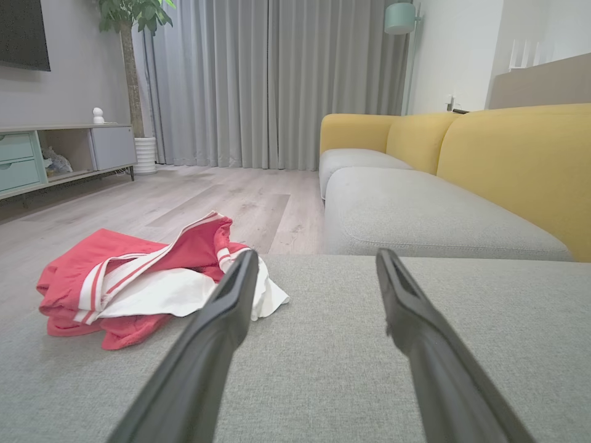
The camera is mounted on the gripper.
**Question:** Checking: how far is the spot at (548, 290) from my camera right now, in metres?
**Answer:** 0.364 metres.

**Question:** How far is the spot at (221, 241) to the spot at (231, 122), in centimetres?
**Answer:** 357.2 centimetres.

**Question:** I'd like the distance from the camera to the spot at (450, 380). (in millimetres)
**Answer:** 60 millimetres.

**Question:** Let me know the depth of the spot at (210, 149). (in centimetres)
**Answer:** 376.4 centimetres.

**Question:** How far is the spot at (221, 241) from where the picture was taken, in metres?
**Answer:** 0.362 metres.

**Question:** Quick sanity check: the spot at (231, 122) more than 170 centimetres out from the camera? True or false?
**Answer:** True.

